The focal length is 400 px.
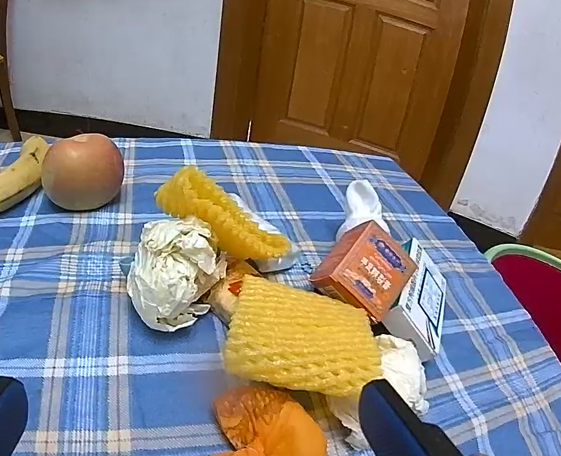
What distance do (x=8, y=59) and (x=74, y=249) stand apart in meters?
1.832

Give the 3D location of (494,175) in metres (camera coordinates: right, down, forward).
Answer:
(0.835, -0.216, 1.366)

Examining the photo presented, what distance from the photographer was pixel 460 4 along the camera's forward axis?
125.0 cm

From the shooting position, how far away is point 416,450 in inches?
2.99

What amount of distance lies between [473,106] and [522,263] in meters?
0.973

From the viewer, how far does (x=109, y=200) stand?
0.318 meters

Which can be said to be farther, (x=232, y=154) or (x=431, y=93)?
(x=431, y=93)

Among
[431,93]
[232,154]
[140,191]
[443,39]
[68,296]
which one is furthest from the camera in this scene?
[431,93]

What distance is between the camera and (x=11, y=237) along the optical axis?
0.869 feet

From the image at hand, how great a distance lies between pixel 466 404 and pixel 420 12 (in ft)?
4.952

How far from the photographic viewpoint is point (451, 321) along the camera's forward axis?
0.295 meters

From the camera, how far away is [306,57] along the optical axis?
153.4cm

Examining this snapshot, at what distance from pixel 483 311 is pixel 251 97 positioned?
1.457 metres

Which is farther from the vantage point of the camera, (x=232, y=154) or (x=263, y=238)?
(x=232, y=154)

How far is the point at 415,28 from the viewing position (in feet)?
4.446

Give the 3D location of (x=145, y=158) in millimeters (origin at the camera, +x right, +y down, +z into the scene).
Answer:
(-144, -77, 410)

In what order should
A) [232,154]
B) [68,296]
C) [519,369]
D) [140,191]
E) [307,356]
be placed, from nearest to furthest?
[307,356], [68,296], [519,369], [140,191], [232,154]

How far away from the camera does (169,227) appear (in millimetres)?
217

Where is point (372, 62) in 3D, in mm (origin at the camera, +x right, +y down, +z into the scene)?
(393, -660, 1478)

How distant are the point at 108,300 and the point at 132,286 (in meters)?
0.035

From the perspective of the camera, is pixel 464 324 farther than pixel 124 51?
No

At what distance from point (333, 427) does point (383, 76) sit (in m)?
1.534

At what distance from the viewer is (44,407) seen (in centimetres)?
16.5
